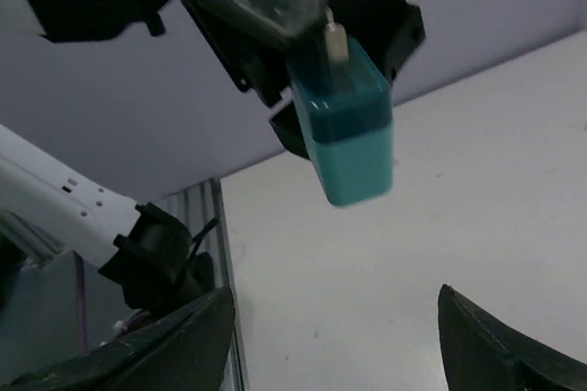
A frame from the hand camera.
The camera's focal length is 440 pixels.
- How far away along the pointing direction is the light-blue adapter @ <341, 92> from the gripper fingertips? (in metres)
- Around 0.038m
